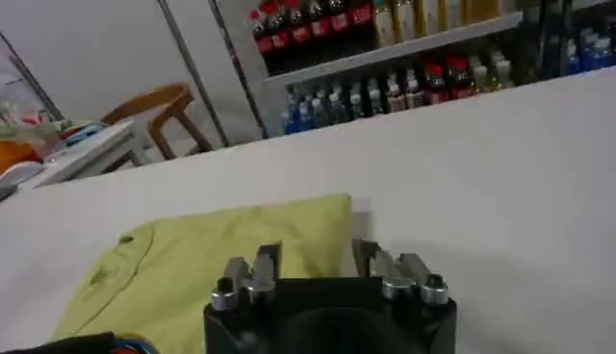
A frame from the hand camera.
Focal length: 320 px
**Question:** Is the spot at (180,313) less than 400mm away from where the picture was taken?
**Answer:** yes

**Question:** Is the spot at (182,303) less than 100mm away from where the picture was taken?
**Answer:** no

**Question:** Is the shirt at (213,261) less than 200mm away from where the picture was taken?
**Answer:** no

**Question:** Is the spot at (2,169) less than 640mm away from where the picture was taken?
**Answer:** no

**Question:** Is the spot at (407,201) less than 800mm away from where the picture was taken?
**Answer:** yes

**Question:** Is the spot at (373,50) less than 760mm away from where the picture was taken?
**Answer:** no

